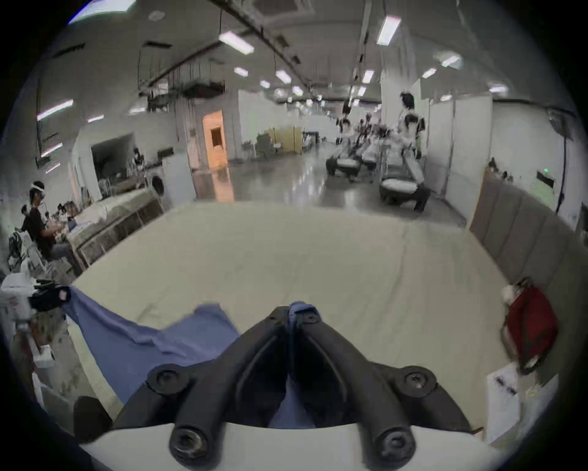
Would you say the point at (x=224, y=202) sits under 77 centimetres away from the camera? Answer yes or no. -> No
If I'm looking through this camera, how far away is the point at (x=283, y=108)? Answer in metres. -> Roughly 6.239 metres.
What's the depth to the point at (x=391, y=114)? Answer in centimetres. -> Close to 383.7 centimetres.
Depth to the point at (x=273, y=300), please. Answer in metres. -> 0.430 metres, roughly.
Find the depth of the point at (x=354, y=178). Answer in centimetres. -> Close to 328.0 centimetres.
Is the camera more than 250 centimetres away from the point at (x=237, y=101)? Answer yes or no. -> Yes
